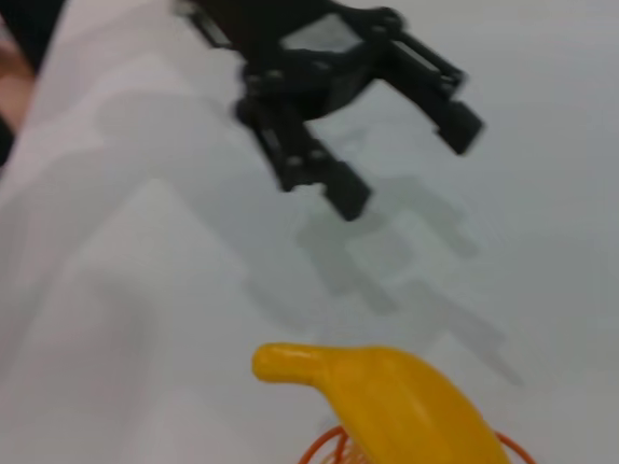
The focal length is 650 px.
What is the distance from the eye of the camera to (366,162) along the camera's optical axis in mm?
463

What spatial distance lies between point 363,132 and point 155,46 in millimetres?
202

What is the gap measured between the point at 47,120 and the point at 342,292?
0.863 feet

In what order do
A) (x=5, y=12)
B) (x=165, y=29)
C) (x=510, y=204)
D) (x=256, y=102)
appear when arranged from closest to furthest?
(x=256, y=102) < (x=510, y=204) < (x=165, y=29) < (x=5, y=12)

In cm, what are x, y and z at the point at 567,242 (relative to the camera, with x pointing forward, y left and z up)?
(41.5, -16.4, -0.7)

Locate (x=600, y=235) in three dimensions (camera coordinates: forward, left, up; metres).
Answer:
(0.420, -0.186, -0.002)

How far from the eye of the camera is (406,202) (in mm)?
436

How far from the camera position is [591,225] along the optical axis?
0.426 m

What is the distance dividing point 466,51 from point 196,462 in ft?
1.342

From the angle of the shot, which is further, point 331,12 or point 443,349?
point 443,349

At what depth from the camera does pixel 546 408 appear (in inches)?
13.24

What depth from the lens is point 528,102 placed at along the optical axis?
0.515m

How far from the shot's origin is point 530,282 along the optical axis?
1.287 ft

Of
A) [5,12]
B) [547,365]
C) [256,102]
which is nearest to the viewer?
[256,102]

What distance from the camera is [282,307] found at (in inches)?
14.83

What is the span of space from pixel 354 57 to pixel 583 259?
21.3 cm

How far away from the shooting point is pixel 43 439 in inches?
12.67

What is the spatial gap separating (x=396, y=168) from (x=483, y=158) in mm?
65

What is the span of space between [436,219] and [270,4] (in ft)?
0.628

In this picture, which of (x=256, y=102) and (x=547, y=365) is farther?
(x=547, y=365)

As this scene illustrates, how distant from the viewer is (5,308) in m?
0.373

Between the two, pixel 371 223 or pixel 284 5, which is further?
pixel 371 223

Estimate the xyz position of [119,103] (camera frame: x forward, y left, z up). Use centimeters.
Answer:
(50.2, 14.5, 9.8)
